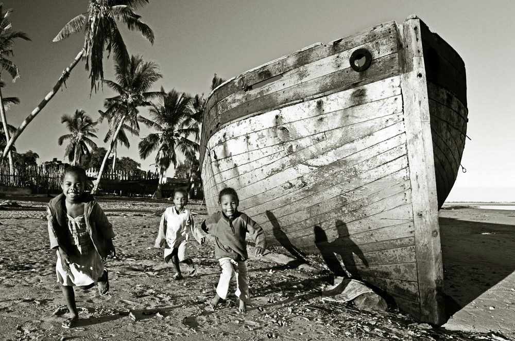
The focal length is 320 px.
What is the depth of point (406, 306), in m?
3.058
